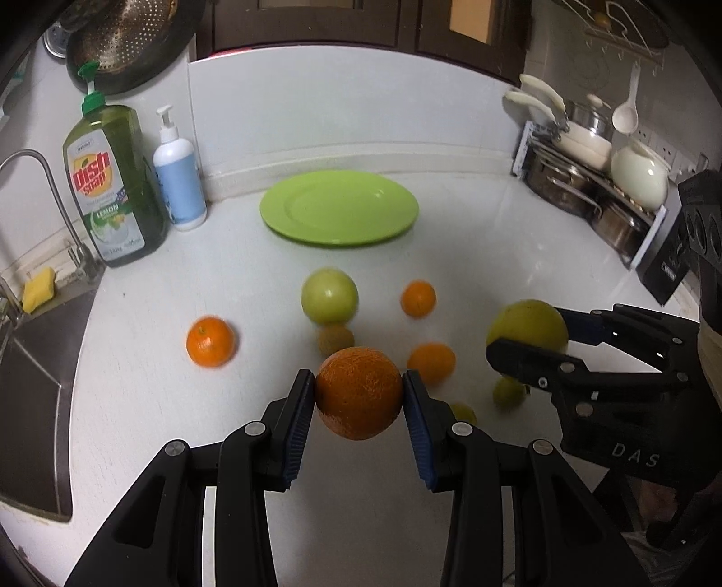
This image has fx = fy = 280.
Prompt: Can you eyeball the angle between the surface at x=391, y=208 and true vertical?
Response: around 74°

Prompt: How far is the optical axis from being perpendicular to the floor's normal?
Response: around 45°

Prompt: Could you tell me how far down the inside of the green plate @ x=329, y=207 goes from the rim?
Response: around 0.6 inches

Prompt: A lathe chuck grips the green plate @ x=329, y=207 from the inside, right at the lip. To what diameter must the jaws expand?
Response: around 7.7 inches

